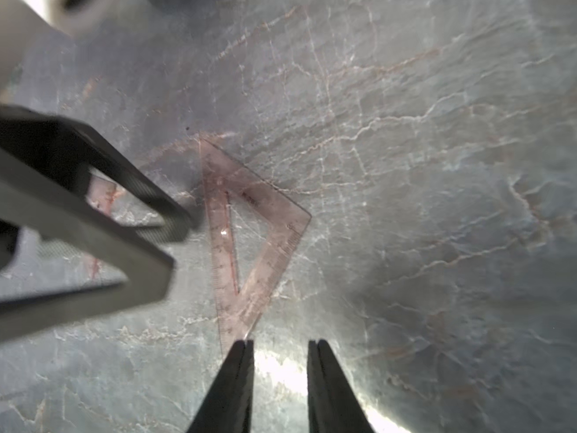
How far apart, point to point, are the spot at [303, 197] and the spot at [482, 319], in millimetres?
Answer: 79 millimetres
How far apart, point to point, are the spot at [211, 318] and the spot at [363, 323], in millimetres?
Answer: 83 millimetres
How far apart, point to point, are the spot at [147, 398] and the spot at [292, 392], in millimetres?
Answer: 103 millimetres
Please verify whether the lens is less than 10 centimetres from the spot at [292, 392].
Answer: no
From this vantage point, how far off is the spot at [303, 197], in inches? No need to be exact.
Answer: 6 inches
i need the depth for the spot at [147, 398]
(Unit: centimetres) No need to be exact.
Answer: 18 centimetres
